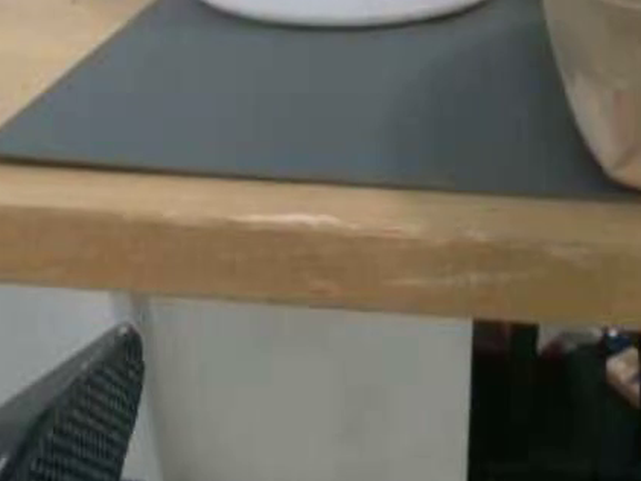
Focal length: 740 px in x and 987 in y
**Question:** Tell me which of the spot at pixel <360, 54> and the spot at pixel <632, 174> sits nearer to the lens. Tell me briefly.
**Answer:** The nearer one is the spot at pixel <632, 174>.

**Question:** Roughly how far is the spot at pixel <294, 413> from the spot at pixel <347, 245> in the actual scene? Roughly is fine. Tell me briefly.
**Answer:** I get 36 inches.

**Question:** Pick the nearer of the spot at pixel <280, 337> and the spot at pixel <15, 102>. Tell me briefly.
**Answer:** the spot at pixel <15, 102>

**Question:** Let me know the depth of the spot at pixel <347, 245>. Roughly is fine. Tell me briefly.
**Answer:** About 9 inches from the camera.

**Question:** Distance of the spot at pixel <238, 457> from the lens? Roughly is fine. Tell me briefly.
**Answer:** Its depth is about 46 inches.

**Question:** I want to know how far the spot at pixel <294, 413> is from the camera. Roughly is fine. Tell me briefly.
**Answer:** Maybe 44 inches.

